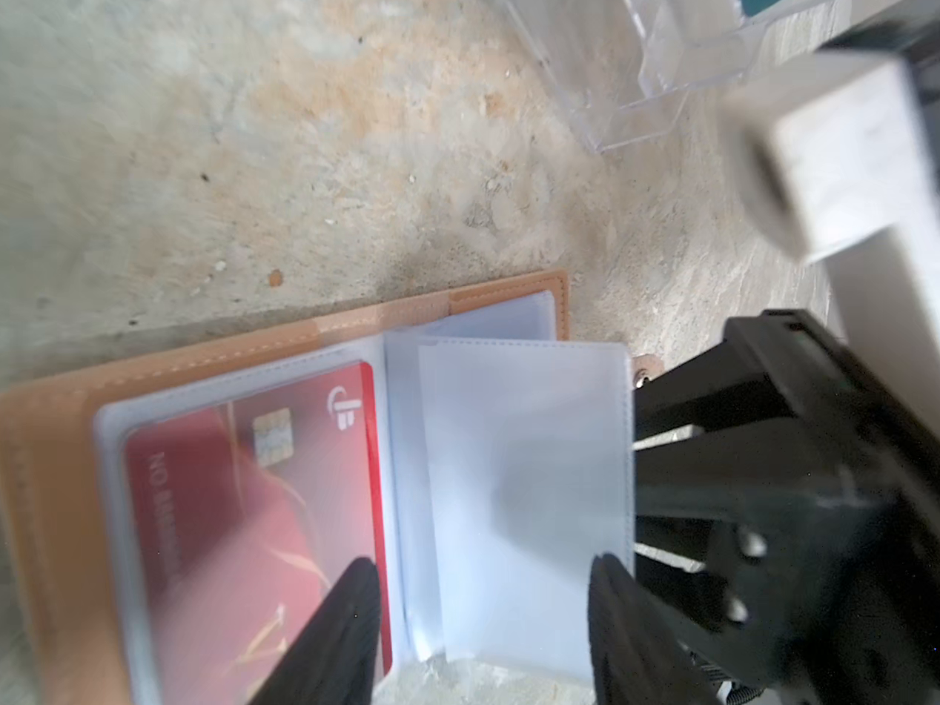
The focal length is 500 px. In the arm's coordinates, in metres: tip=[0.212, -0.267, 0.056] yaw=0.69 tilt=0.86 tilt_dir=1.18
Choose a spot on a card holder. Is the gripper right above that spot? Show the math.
Card holder: pixel (43, 478)
Where the gripper would land: (335, 491)
Offset right in the image ≈ -0.056 m
Offset up in the image ≈ 0.022 m
Image right, in the arm's axes = (cos(yaw), sin(yaw)) = (cos(0.69), sin(0.69)) = (0.771, 0.637)
Image up, in the arm's axes = (-sin(yaw), cos(yaw)) = (-0.637, 0.771)
Move = offset right × image right + offset up × image up = -0.056 × (0.771, 0.637) + 0.022 × (-0.637, 0.771) = (-0.057, -0.019) m
New position = tip + move = (0.212, -0.267) + (-0.057, -0.019) = (0.155, -0.286) m
Distance to move = √((-0.057)² + (-0.019)²) = 0.060 m
Lined up (within 0.02 m)? 0.060 ≥ 0.02, so no
